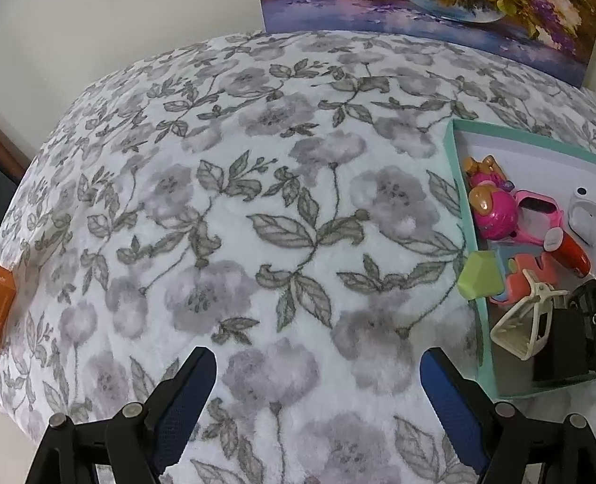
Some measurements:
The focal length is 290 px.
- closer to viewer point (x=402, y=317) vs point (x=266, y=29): point (x=402, y=317)
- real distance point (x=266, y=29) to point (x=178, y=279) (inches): 18
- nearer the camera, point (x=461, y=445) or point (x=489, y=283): point (x=461, y=445)
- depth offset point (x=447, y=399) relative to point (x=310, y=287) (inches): -5
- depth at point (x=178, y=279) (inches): 9
